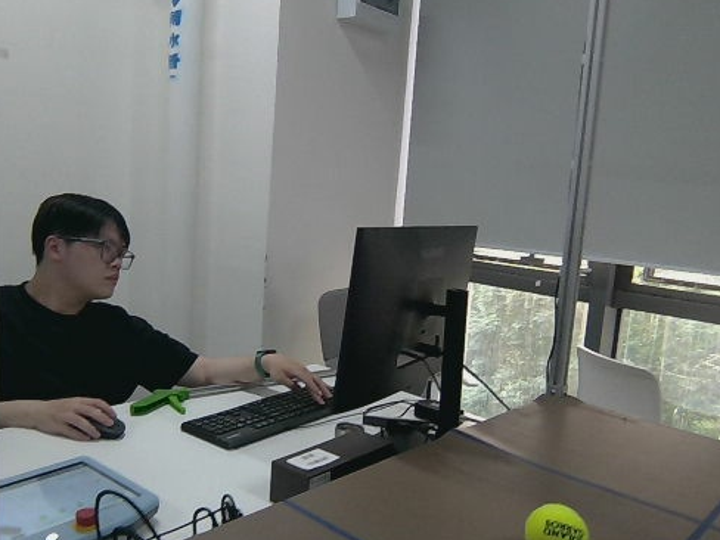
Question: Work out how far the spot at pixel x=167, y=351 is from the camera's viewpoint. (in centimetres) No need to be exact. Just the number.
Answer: 164

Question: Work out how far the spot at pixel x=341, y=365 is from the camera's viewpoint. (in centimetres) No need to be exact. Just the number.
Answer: 111

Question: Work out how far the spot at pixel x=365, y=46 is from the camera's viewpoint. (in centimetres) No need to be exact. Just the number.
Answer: 284

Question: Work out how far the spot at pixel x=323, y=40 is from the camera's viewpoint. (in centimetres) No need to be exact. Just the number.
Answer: 265

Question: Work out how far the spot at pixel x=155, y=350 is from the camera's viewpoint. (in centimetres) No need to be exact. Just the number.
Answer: 163

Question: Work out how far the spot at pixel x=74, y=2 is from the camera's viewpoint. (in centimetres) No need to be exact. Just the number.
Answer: 251

